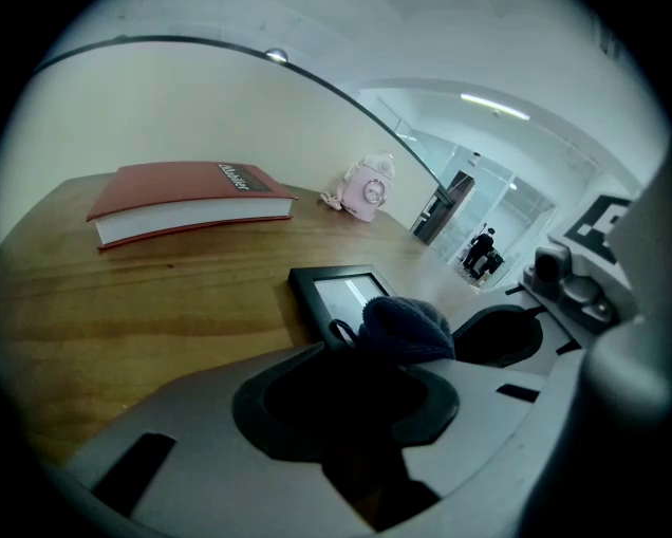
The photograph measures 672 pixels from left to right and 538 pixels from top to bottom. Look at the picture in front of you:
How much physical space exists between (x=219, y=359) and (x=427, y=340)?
0.123m

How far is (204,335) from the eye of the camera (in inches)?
3.25

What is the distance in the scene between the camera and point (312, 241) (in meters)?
0.220

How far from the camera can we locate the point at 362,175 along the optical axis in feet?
1.132

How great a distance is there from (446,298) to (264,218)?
34.7cm

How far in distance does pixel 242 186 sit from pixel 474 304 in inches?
11.19

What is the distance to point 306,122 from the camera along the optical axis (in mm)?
280

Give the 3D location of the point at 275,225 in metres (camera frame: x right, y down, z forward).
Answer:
(-0.085, -0.061, 0.212)

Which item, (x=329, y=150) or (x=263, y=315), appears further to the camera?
(x=329, y=150)

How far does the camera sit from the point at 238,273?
0.130 meters

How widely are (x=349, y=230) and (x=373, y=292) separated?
0.167 m

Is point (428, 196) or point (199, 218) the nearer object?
point (199, 218)

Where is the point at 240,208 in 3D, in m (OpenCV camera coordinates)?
(-0.117, -0.074, 0.172)

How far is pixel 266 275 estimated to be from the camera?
0.143 metres

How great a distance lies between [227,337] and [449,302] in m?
0.337

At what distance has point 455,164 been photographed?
2.390 meters

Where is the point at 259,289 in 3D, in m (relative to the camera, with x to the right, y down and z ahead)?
(-0.065, 0.017, 0.129)

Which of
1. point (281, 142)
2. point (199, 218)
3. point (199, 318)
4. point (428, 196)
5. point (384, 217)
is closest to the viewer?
point (199, 318)

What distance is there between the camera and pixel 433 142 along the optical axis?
2533mm

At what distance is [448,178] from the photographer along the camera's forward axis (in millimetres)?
2578

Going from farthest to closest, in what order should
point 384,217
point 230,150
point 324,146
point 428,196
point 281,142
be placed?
point 428,196 > point 384,217 > point 324,146 > point 281,142 > point 230,150

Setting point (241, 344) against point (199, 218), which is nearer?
point (241, 344)

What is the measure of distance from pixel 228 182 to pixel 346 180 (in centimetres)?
27.6
